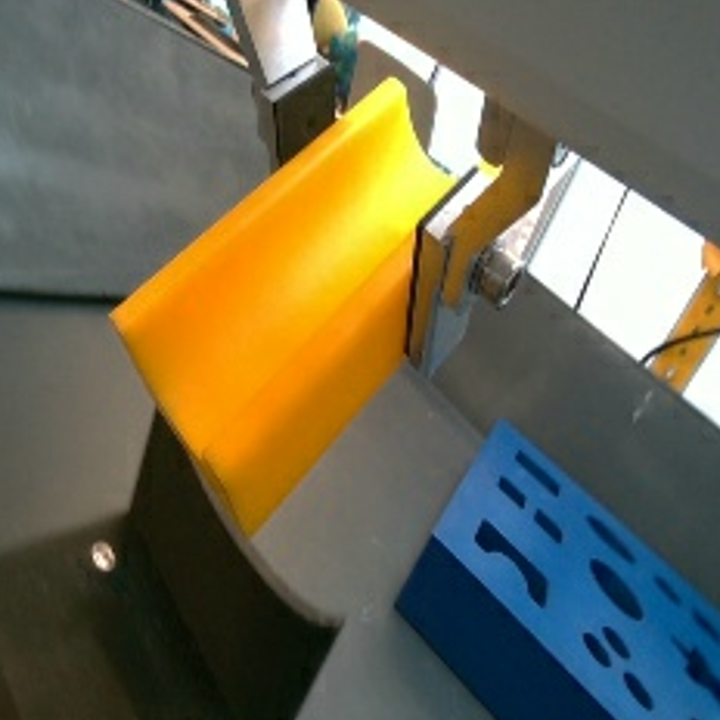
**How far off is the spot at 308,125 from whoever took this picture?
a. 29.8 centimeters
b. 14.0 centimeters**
b.

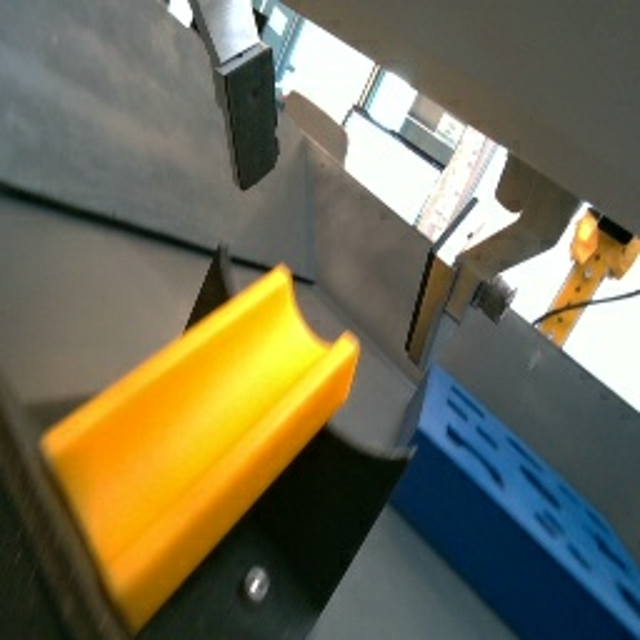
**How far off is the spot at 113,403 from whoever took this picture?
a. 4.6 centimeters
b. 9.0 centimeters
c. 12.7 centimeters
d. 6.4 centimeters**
c.

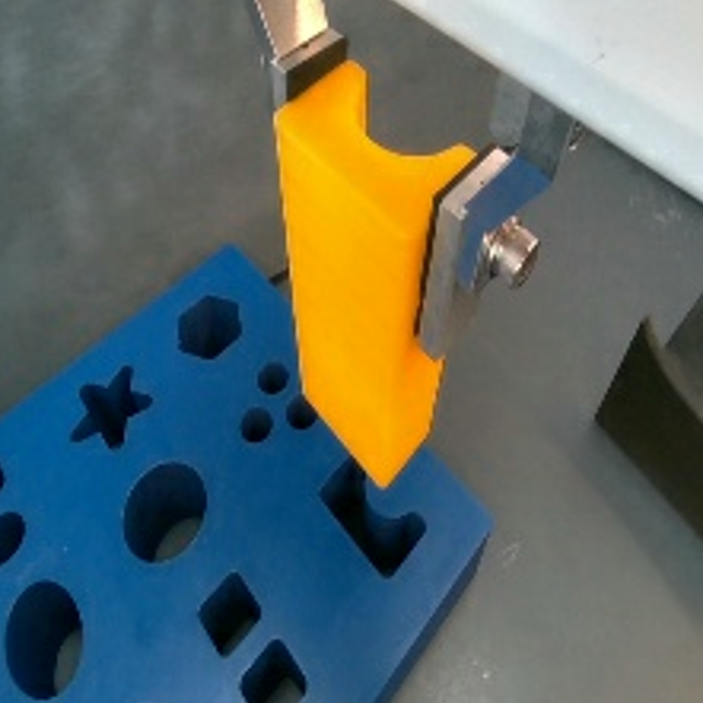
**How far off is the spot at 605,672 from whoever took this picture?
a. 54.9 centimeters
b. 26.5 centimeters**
b.

